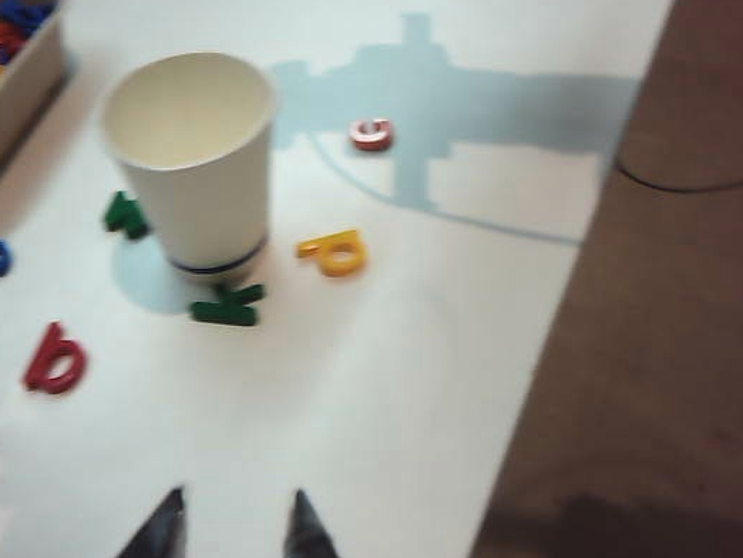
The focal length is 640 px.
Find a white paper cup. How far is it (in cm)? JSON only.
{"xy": [188, 120], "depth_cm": 29.7}
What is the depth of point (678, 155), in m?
1.382
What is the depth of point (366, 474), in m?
0.244
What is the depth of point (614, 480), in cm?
95.8
